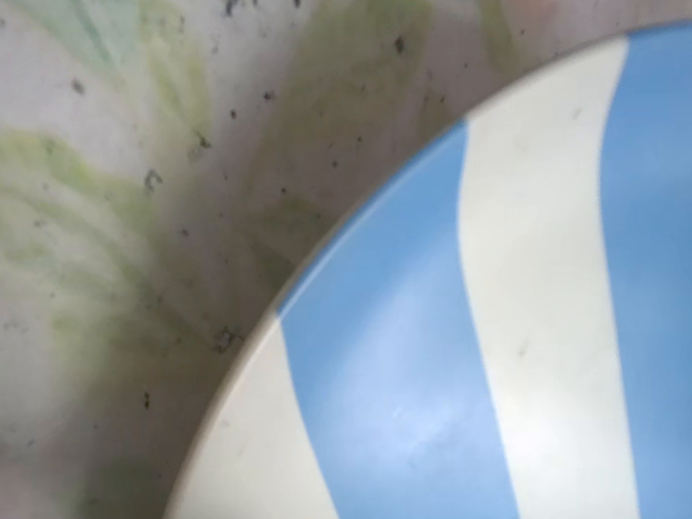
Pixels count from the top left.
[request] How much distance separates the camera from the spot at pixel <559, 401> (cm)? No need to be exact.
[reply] 11 cm
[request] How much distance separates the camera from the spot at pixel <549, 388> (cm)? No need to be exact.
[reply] 11 cm
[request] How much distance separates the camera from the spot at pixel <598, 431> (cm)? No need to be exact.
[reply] 12 cm
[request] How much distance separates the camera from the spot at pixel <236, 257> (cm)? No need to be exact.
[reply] 10 cm
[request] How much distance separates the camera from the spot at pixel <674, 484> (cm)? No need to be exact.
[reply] 13 cm
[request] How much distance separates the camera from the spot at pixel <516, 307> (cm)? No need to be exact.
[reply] 10 cm
